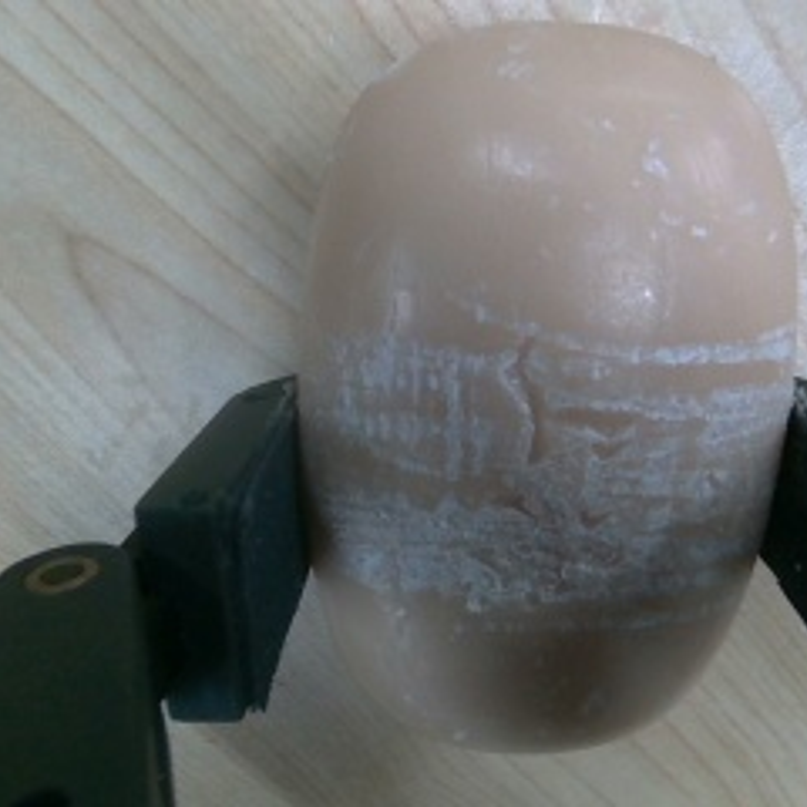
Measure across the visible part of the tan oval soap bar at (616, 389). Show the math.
Real size ≈ 5.1 cm
Edges: (300, 378), (787, 396)
Size in the image = √((787 - 300)² + (396 - 378)²) = 487 px
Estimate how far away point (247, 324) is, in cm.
10.1
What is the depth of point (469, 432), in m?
0.068
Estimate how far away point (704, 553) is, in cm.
7.7
